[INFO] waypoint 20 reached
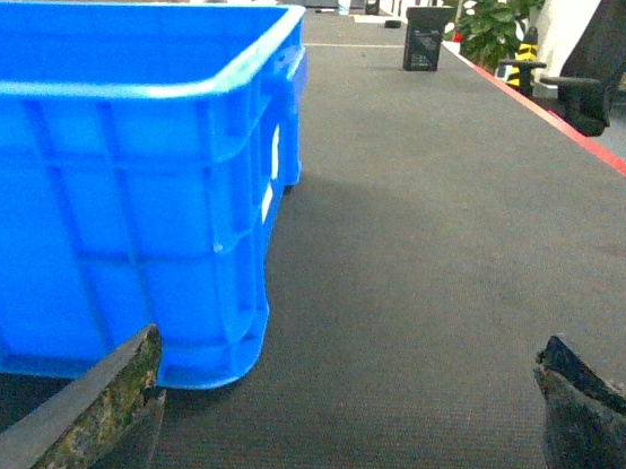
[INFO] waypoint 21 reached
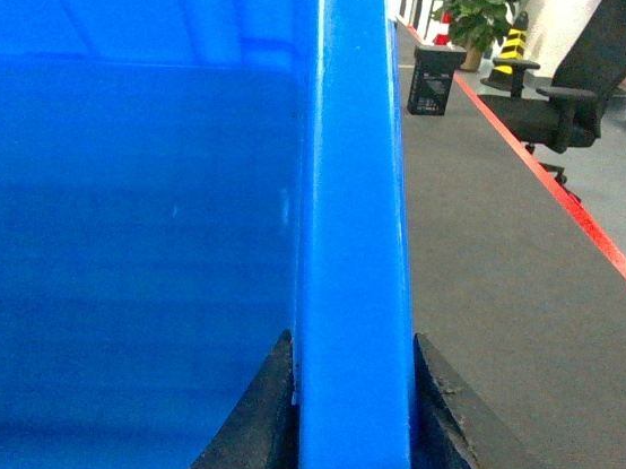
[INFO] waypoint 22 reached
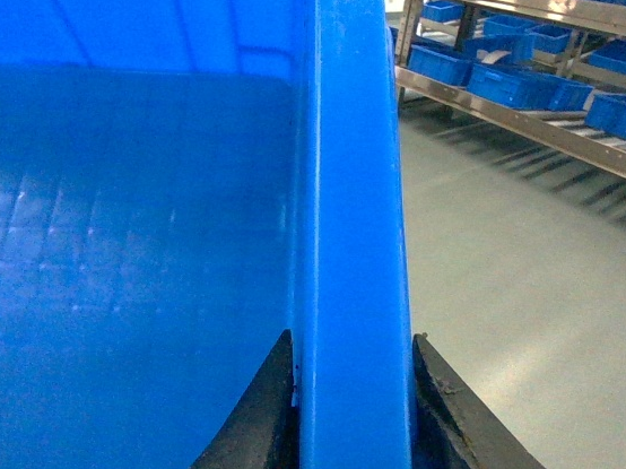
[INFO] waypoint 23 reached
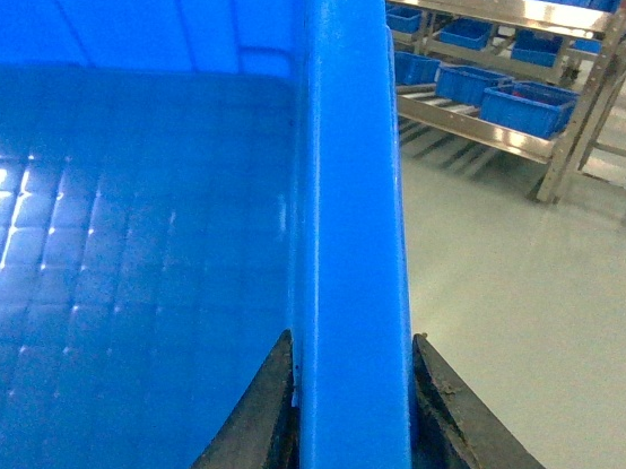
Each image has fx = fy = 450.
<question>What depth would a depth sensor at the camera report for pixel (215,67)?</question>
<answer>About 27.1 centimetres</answer>
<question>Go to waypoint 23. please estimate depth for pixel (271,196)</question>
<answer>About 25.9 centimetres</answer>
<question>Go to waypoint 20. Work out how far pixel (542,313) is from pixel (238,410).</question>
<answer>About 21.7 centimetres</answer>
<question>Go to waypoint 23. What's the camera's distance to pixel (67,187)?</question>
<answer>About 24.5 centimetres</answer>
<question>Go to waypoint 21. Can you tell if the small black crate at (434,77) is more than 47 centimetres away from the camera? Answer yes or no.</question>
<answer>Yes</answer>
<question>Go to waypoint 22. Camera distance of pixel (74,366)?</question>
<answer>About 21.2 centimetres</answer>
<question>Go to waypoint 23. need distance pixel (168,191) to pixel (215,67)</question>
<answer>About 8.4 centimetres</answer>
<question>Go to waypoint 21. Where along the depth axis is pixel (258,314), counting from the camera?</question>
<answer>About 23.8 centimetres</answer>
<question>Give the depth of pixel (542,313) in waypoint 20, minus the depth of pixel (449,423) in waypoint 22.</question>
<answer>24.9 centimetres</answer>
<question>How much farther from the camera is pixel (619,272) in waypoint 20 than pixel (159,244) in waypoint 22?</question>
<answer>12.7 centimetres</answer>
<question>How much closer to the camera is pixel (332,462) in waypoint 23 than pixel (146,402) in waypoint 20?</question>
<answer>2.0 centimetres</answer>
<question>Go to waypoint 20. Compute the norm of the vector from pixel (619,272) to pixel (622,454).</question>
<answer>About 34.4 centimetres</answer>
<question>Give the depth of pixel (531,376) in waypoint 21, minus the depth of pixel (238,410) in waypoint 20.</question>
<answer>18.8 centimetres</answer>
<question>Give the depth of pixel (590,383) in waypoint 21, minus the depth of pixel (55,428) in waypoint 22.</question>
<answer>22.9 centimetres</answer>
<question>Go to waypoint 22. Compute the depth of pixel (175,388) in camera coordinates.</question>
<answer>About 20.9 centimetres</answer>
